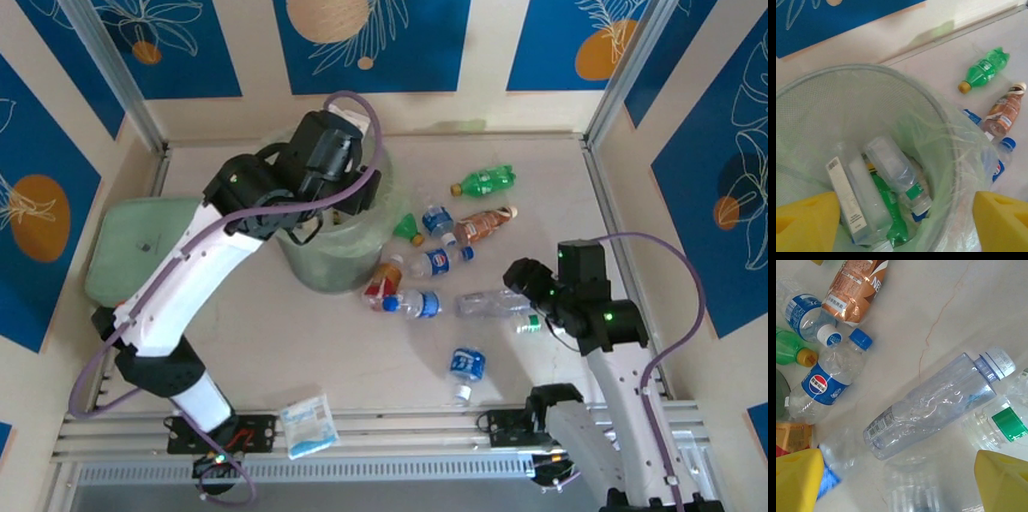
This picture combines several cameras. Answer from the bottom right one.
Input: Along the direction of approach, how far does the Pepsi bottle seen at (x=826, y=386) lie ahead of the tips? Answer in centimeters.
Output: 18.0 centimeters
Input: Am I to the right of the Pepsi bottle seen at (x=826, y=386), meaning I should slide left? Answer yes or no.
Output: yes
